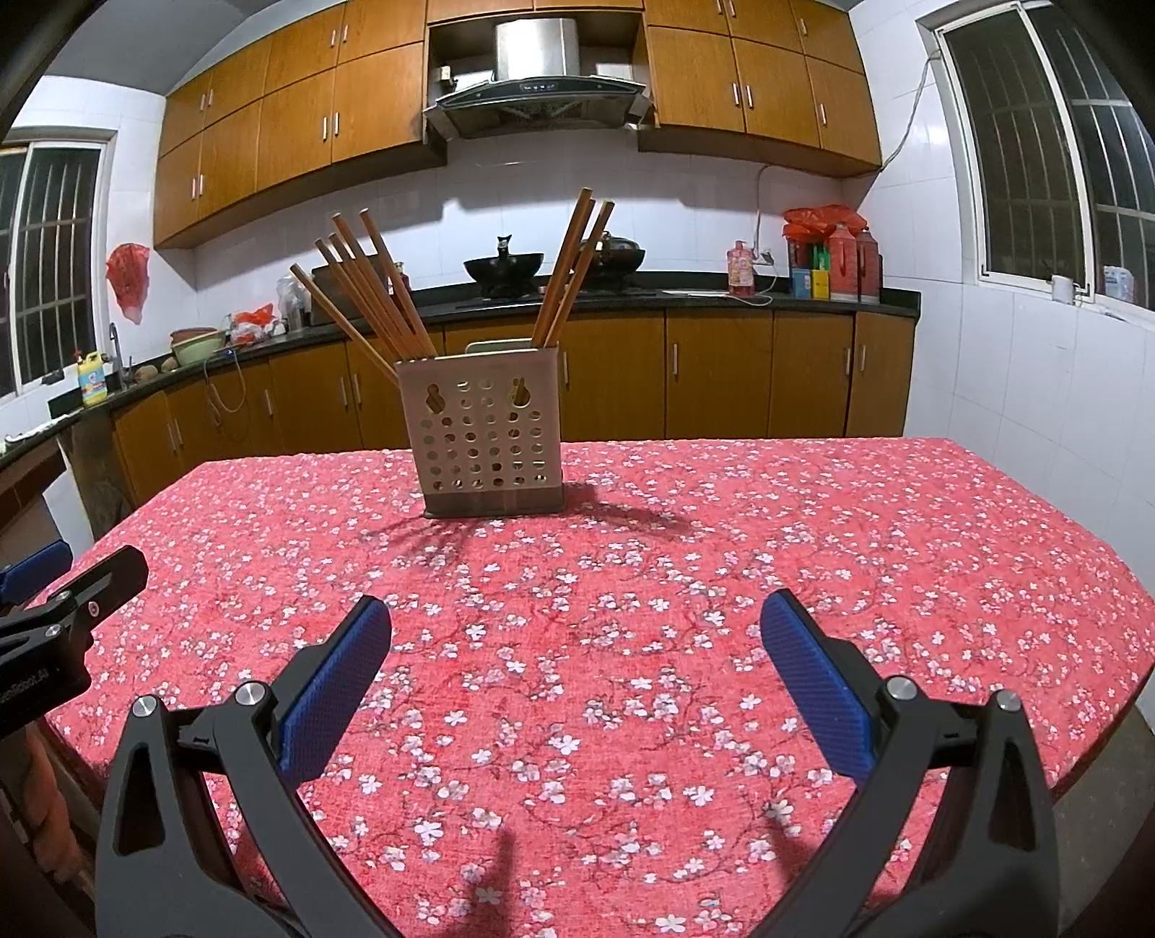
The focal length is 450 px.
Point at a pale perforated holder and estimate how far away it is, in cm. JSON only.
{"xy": [483, 421], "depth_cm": 35.6}
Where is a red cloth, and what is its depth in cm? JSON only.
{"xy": [579, 744], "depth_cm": 18.1}
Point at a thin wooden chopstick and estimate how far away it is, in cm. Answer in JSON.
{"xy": [583, 206], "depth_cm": 26.1}
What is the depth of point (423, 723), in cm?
18.9
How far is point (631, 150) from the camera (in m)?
1.680
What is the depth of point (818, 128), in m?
1.306
